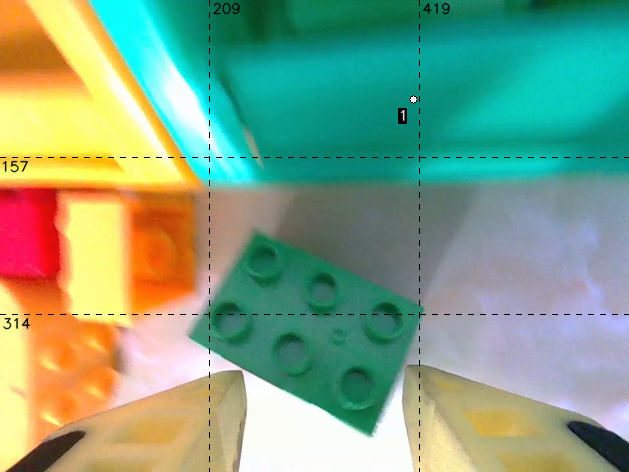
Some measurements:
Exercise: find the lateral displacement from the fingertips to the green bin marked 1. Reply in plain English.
Relative to the jaws, the side-to-side position of the green bin marked 1 is 1.4 centimeters right.

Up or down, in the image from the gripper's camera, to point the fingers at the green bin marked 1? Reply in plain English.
For pointing at the green bin marked 1, the required shift in the wrist image is up.

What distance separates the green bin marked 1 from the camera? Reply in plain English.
Relative to the camera, the green bin marked 1 sits at a depth of 6.3 centimeters.

